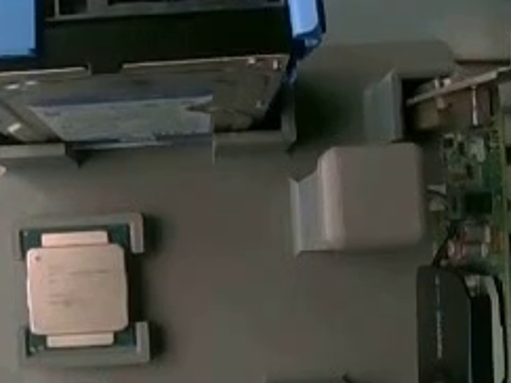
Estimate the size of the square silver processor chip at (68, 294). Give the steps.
Actual size: about 4.3 cm
Edges: (27, 297), (126, 292)
Size in the image = sqrt((126 - 27)^2 + (297 - 292)^2) = 99 px
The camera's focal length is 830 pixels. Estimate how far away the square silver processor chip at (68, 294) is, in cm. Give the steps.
Distance from the camera = focal length * actual size / size in the image = 830 * 4.3 / 99 = 36.1 cm
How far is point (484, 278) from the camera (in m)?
0.297
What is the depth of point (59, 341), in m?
0.361
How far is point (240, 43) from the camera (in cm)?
22.4
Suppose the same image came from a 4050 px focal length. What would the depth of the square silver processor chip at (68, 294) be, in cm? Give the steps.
Distance from the camera = focal length * actual size / size in the image = 4050 * 4.3 / 99 = 175.9 cm
